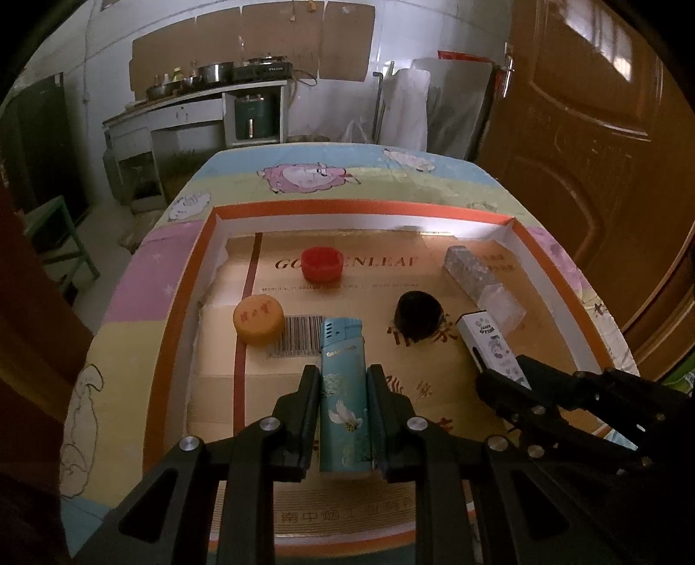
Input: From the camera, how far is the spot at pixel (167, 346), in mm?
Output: Approximately 115 mm
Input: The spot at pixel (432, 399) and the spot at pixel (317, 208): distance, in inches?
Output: Approximately 6.6 in
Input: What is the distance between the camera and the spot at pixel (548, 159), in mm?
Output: Approximately 501 mm
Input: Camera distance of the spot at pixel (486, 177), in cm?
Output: Approximately 42.0 cm
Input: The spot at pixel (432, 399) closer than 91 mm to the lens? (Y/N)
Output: N
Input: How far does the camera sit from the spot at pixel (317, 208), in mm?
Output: Approximately 209 mm
